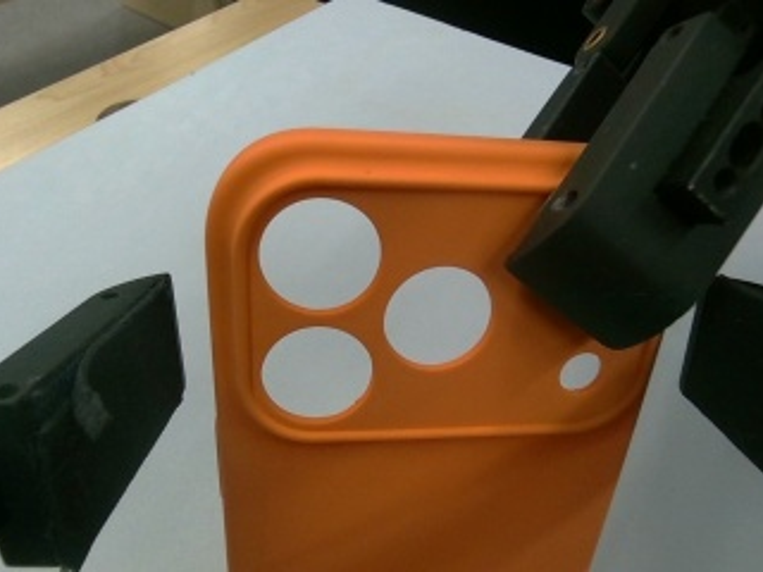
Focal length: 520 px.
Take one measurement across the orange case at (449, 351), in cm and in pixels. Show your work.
True size ≈ 6.9 cm
Edges: (213, 351), (654, 351)
Size in pixels = 654 − 213 = 441 px
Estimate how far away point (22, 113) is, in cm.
38.3
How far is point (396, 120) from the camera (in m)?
0.359
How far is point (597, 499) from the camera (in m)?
0.098
